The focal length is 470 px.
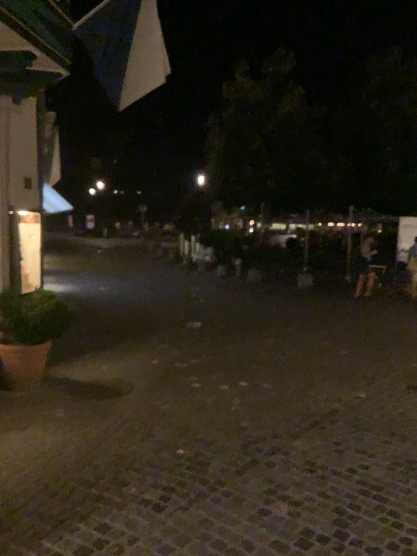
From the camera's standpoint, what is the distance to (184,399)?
15.2ft

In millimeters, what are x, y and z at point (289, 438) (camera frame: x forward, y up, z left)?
(3785, -1347, -656)

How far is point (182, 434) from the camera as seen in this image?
3807mm

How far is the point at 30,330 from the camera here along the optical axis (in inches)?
184

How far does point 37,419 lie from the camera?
405 cm

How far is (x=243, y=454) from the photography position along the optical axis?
349 centimetres

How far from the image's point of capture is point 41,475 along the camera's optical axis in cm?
311

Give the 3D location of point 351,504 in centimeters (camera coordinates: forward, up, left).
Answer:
(288, -143, -89)

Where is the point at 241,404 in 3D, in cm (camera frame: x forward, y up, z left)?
(454, -128, -32)

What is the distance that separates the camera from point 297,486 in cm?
306

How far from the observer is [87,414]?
419 cm

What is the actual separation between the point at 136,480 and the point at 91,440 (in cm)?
73

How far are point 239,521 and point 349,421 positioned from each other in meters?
1.88

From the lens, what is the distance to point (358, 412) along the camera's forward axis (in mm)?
4406
